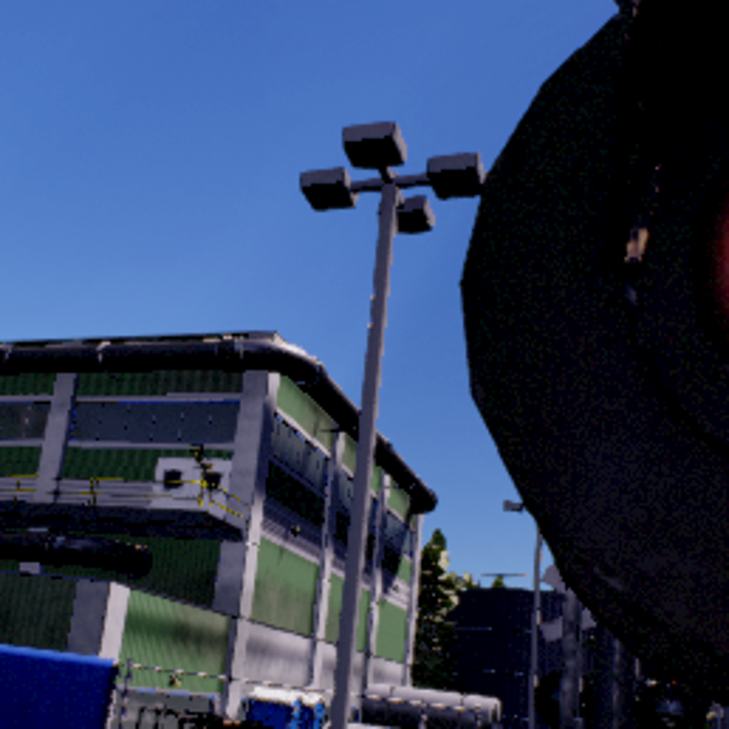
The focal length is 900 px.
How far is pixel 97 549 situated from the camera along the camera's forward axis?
2852 centimetres

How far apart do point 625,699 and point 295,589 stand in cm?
2538

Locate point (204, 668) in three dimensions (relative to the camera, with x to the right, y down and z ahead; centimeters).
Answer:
(-497, 937, 2657)

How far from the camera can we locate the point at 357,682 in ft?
136

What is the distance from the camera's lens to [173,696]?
2489 centimetres

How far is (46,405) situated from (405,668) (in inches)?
1046

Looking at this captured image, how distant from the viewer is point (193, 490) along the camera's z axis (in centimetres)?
3073

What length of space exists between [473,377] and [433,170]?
38.2ft

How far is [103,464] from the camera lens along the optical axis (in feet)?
105

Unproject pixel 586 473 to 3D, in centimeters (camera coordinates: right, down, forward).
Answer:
(19, 10, 84)

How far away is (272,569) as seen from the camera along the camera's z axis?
1256 inches

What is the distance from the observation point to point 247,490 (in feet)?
98.5

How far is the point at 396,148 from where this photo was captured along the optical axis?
11.8 meters

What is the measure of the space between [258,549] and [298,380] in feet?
19.8

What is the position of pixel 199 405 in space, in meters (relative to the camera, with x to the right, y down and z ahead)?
(-6.12, 1.58, 32.12)

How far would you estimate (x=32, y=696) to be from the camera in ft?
39.2
